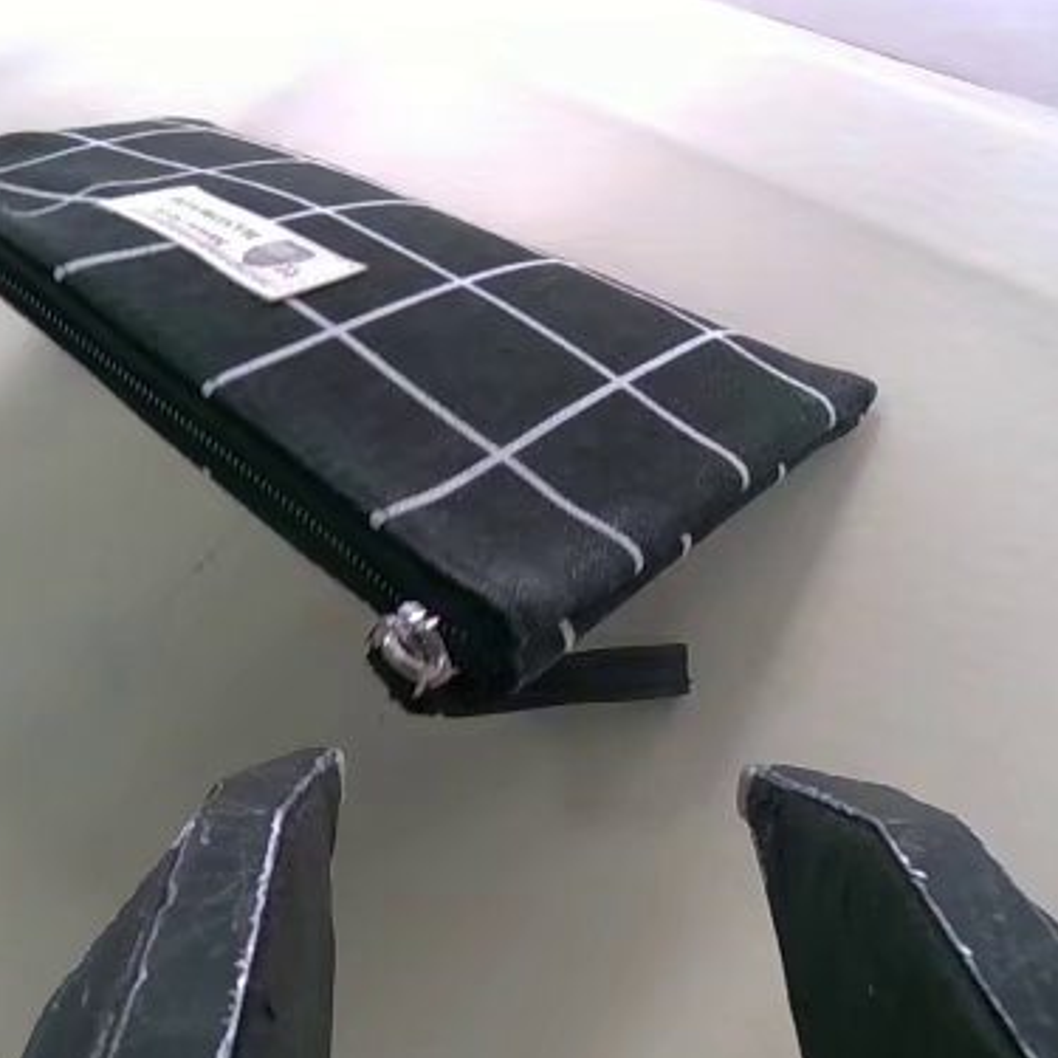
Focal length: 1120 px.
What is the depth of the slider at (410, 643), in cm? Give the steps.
Actual size: about 1.1 cm
Edge pixels: (386, 615), (444, 681)
Size in pixels = sqrt((444 - 386)^2 + (681 - 615)^2) = 88 px
Depth = focal length * actual size / size in pixels = 1120 * 1.1 / 88 = 14.0 cm
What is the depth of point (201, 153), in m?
0.26
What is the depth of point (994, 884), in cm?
7.0
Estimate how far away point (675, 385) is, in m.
0.20
